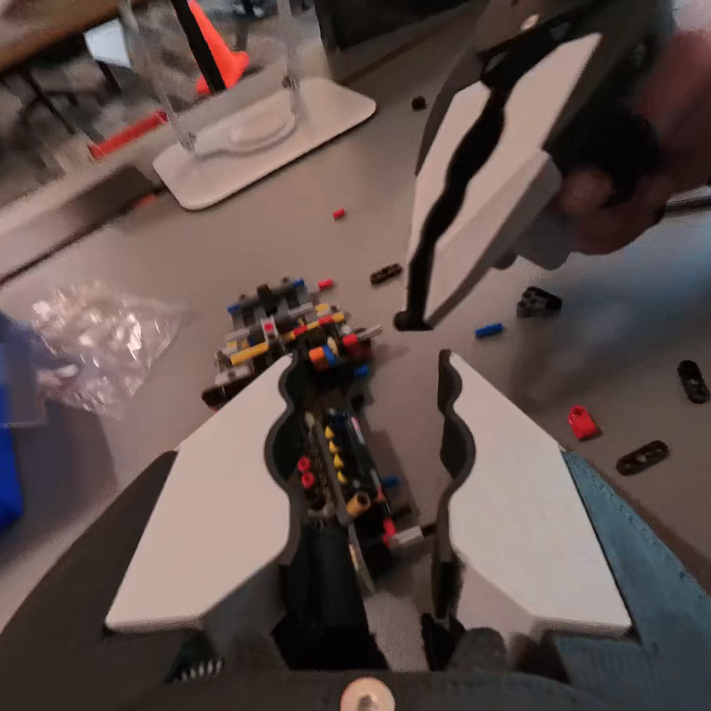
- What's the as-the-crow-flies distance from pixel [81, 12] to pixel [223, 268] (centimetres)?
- 20.8 centimetres
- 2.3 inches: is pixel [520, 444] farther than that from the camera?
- Yes
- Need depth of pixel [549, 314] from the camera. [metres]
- 0.258 metres
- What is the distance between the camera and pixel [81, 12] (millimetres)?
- 368 millimetres
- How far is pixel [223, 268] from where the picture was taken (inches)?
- 14.7 inches
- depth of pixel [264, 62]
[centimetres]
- 321.0 centimetres
